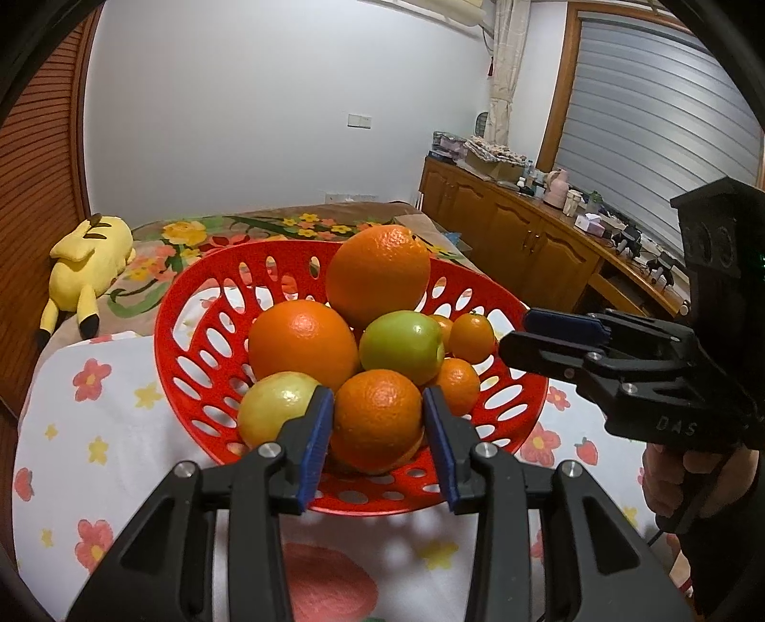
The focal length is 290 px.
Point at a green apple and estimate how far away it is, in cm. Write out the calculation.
Location: (405, 342)
Edges: (364, 332), (443, 356)
Size in the image = √((443 - 364)² + (356 - 332)²) = 83 px
Real size ≈ 5.1 cm
Depth = focal length × real size / size in the image = 290 × 5.1 / 83 = 17.8 cm
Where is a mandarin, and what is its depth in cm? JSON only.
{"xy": [296, 335], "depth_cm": 18.5}
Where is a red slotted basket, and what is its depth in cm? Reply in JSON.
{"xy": [503, 422], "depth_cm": 15.7}
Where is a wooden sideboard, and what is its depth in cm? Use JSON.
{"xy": [532, 249], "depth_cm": 140.2}
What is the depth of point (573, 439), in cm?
23.8
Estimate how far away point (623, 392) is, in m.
0.08
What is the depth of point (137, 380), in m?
0.20
